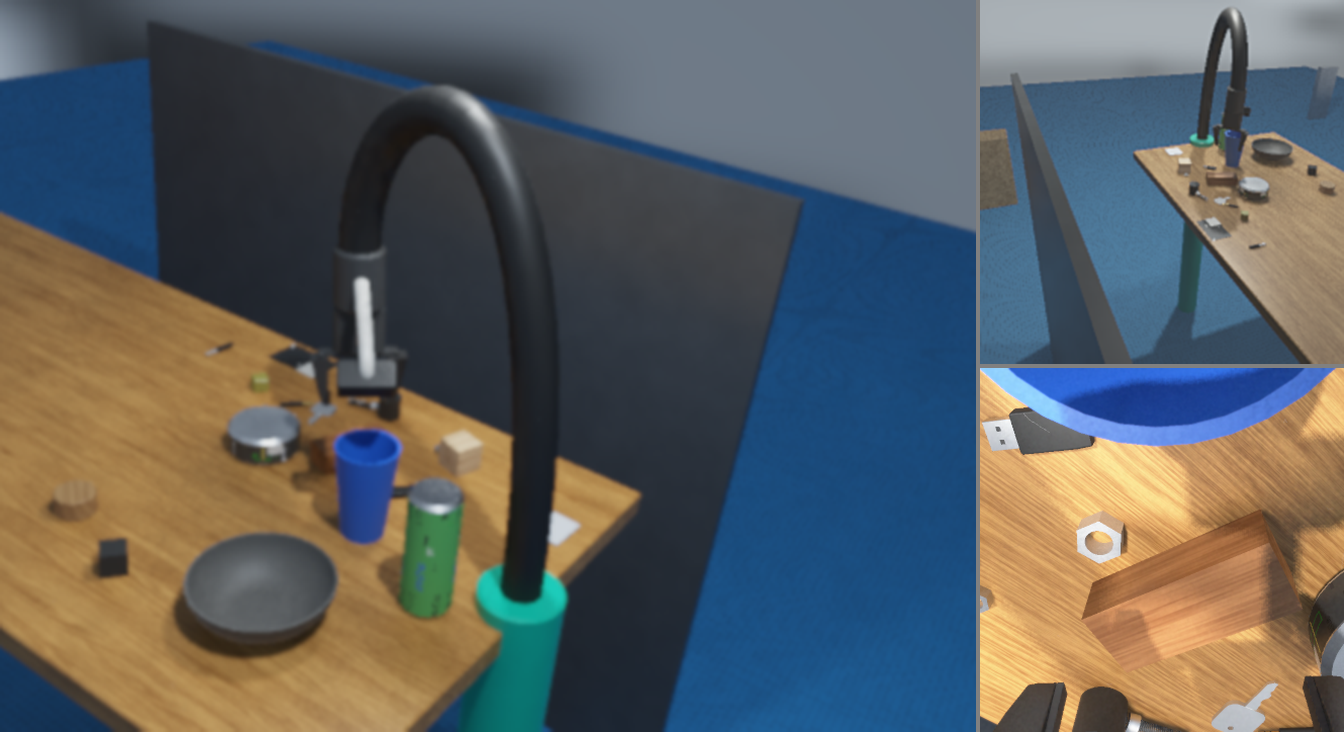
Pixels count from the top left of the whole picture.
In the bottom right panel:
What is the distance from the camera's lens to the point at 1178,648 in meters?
0.206

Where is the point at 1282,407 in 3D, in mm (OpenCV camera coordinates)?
(18, -21, 65)

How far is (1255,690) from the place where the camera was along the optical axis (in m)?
0.260

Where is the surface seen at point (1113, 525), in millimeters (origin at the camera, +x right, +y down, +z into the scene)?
(-21, -11, 196)

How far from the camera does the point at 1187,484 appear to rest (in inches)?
7.50

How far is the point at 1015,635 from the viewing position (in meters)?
0.246

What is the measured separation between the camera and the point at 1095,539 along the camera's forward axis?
208 millimetres

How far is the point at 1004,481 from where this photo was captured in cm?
19.5

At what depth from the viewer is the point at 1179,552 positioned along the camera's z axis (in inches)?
7.93

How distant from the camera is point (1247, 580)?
18.3 cm

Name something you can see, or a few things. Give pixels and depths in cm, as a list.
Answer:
- key [1243, 712]: 26.7 cm
- USB stick [1032, 434]: 17.5 cm
- cap [1101, 711]: 25.1 cm
- block [1192, 594]: 18.8 cm
- nut [1095, 546]: 20.5 cm
